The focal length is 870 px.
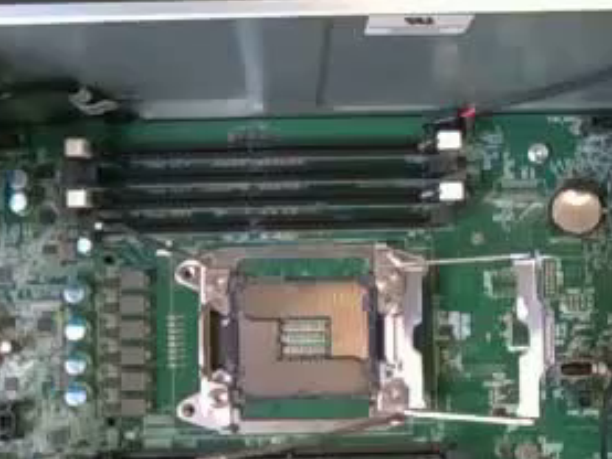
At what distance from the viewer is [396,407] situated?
1.143 feet

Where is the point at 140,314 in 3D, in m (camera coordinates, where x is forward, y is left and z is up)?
(0.351, 0.067, -0.035)

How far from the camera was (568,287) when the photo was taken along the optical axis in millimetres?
358

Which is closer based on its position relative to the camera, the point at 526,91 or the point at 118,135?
the point at 526,91

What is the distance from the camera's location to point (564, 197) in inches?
14.09

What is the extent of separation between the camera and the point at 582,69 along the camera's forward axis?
0.295m

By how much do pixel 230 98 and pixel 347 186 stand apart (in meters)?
0.062

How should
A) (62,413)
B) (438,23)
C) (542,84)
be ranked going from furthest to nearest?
(62,413)
(542,84)
(438,23)

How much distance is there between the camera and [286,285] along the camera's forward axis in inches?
14.04

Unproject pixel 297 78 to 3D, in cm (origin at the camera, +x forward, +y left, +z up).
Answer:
(30.8, 0.3, 5.2)

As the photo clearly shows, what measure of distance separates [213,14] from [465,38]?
0.089 meters

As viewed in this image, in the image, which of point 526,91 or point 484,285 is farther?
point 484,285

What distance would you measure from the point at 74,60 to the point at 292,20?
8.3 cm

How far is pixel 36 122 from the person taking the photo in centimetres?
35.8

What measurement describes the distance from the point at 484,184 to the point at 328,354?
96mm

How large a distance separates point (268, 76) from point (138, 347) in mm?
124

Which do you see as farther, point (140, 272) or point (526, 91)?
point (140, 272)

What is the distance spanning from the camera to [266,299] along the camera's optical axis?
14.00 inches

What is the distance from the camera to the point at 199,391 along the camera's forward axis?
13.86 inches

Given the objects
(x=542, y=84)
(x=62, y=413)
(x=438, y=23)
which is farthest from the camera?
(x=62, y=413)

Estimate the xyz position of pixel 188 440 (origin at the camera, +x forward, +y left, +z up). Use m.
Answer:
(0.351, 0.048, -0.087)

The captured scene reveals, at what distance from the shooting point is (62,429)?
0.351 m

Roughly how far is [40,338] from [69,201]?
6.0 cm
